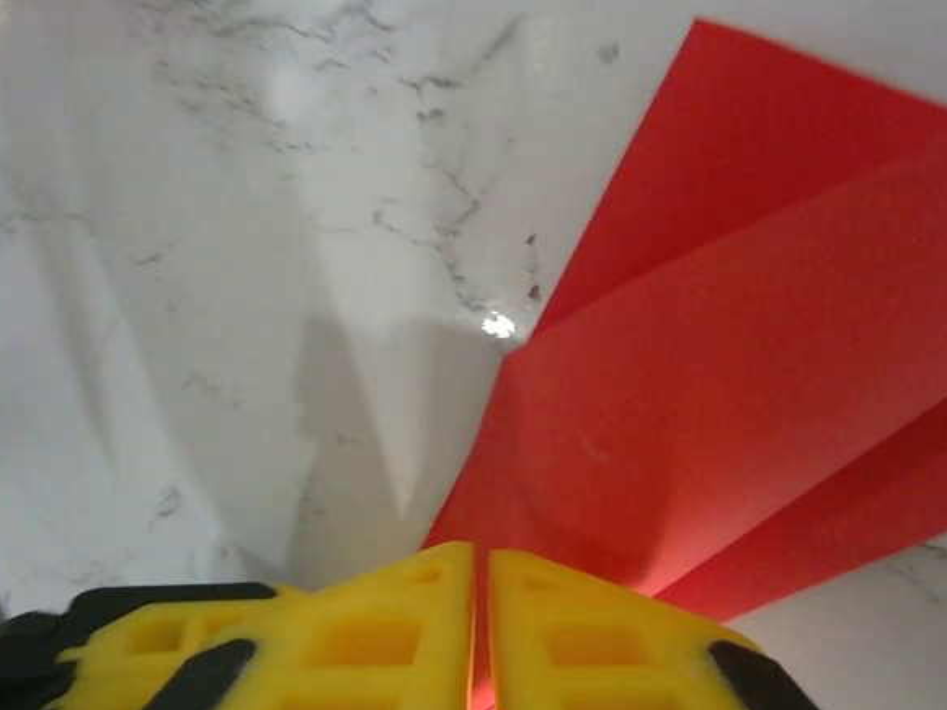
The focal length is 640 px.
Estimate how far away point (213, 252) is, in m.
0.172
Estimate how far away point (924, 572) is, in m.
0.089
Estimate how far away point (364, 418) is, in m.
0.144
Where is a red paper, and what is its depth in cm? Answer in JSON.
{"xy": [686, 394], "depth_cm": 10.0}
